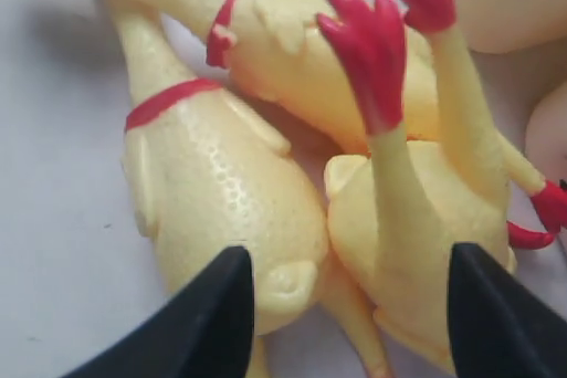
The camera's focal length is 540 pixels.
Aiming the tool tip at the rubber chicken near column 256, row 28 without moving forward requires 0.042 meters left and 0.031 meters up.
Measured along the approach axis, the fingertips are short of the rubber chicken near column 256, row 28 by 0.156 meters.
